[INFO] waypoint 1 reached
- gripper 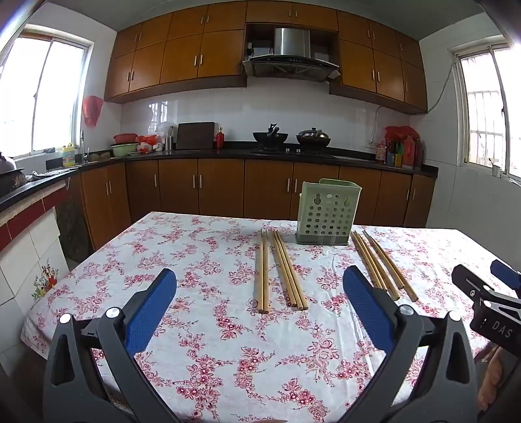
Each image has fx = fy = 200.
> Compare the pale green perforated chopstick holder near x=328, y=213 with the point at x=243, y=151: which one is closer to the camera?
The pale green perforated chopstick holder near x=328, y=213 is closer.
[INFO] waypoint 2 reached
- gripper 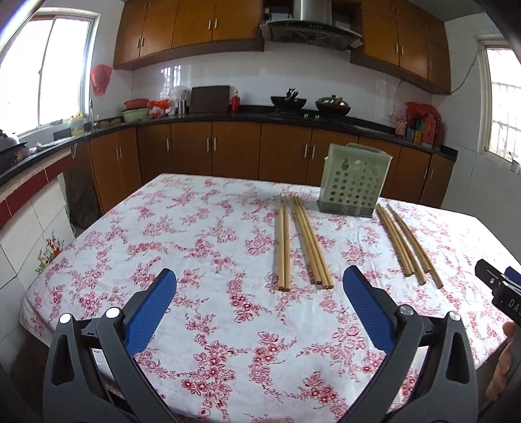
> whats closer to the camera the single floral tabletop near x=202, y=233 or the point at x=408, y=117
The single floral tabletop near x=202, y=233 sits closer.
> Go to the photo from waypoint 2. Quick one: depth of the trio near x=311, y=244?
1.0 feet, roughly.
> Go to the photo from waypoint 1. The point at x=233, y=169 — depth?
Looks like 5.0 feet.
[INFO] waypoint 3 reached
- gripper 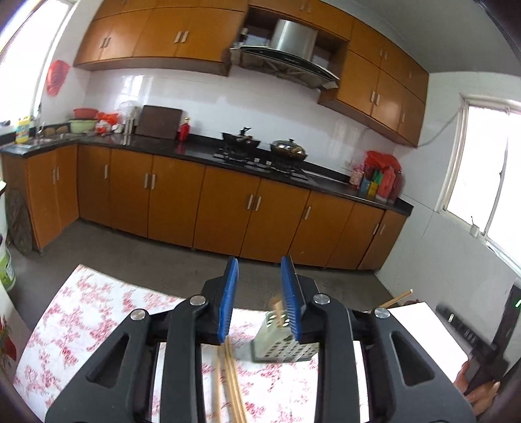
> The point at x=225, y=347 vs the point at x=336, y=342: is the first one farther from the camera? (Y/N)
Y
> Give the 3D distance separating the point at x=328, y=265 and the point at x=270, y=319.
The distance is about 5.1 feet.
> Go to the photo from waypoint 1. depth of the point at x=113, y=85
4.7 feet from the camera.
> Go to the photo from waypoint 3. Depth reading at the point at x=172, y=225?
Depth: 4.5 feet.
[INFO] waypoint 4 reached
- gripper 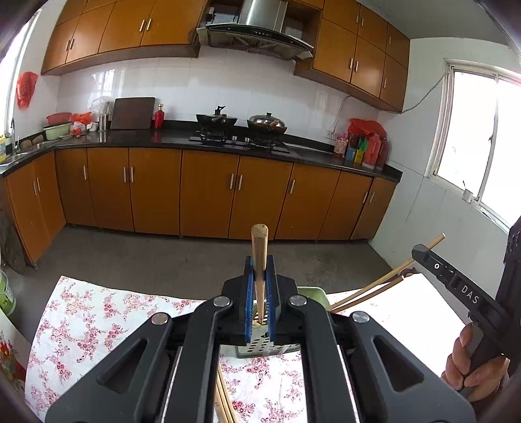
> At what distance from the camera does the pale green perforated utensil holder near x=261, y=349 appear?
Its depth is about 0.9 feet.
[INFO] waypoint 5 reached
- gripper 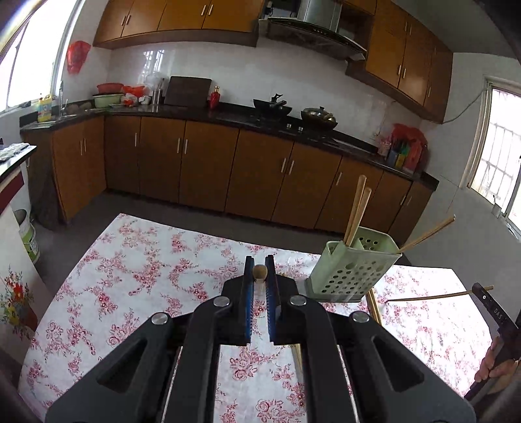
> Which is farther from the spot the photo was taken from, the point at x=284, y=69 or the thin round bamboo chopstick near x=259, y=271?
It would be the point at x=284, y=69.
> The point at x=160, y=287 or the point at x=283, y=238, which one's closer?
The closer one is the point at x=160, y=287.
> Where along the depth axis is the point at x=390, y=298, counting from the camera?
Depth: 1.2 feet.
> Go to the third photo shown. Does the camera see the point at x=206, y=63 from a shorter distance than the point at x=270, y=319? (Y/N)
N
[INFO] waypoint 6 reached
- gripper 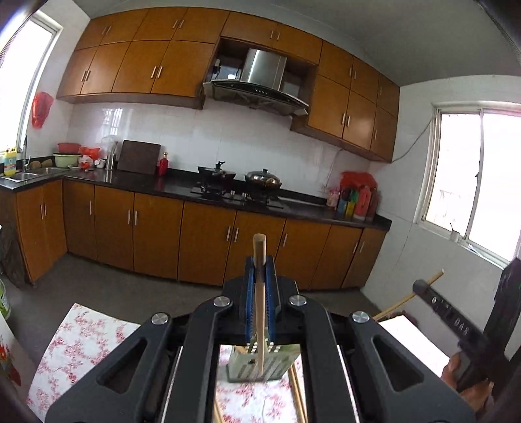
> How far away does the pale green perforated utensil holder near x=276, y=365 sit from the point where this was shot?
It's 1.0 feet away.
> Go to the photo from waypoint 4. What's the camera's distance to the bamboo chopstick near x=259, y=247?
Close to 0.4 feet.
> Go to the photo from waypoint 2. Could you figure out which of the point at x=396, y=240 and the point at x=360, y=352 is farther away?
The point at x=396, y=240 is more distant.
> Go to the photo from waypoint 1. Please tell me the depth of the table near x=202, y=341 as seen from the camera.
0.6 feet.
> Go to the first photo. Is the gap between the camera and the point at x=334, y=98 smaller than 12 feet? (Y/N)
Y
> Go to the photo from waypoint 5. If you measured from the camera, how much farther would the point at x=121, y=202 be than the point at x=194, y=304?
My estimate is 3.6 feet.
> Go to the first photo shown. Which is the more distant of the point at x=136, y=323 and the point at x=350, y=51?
The point at x=350, y=51 is farther.
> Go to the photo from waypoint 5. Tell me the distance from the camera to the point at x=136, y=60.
Around 4.3 feet.
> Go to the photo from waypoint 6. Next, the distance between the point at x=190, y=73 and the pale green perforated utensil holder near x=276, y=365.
Straight line: 5.7 feet.
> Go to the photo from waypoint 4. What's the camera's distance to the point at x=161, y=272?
I'd estimate 3.8 feet.
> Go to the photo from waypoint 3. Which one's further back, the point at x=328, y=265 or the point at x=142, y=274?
The point at x=328, y=265, by depth.
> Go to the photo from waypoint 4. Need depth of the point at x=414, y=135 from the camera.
4.5 feet, roughly.
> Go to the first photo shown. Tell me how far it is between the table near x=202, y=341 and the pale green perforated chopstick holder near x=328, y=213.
Just about 1.1 feet.
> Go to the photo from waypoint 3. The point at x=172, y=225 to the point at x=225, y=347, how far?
Close to 4.0 feet.
